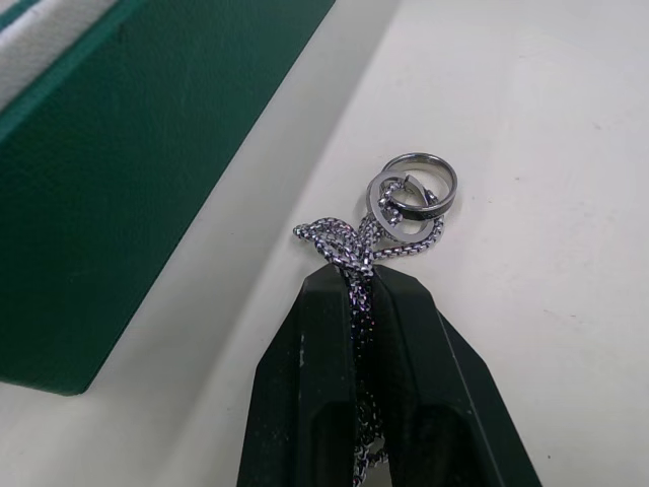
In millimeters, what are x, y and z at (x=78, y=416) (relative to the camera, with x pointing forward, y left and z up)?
(91, 57, -41)

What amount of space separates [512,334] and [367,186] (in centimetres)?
5.8

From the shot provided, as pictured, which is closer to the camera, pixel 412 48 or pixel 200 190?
pixel 200 190

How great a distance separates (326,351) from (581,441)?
0.212 ft

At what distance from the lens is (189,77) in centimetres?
9.2

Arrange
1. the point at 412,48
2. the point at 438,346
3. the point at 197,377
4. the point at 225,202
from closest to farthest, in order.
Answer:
the point at 438,346
the point at 197,377
the point at 225,202
the point at 412,48

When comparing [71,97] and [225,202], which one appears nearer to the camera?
[71,97]

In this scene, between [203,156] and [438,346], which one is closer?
[438,346]

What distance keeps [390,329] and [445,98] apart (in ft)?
0.34

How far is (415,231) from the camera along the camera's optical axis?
113mm

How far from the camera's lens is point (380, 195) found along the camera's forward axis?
112 millimetres

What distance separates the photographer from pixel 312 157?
130 mm

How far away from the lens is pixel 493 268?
0.349 feet

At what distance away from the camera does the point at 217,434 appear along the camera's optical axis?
0.09 metres

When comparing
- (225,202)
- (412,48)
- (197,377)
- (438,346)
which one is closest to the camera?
(438,346)

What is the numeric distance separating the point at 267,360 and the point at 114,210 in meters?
0.05

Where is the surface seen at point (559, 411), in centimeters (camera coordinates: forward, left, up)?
(8.8, -5.3, -3.8)

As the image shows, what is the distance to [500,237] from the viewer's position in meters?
0.11

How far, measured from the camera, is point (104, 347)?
0.314ft

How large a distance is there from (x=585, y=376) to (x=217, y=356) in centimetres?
8.8

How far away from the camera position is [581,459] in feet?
0.27

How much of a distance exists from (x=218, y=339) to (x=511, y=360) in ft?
0.23

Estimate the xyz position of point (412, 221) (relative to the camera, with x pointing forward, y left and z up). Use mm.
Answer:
(114, -25, 6)
